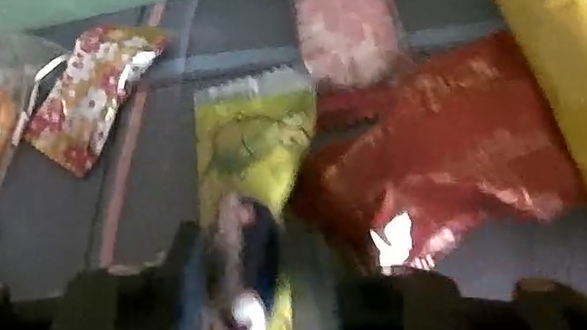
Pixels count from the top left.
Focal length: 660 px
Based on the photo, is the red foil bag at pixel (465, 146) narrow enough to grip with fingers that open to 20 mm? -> No.
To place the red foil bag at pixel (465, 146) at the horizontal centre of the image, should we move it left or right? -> Left.
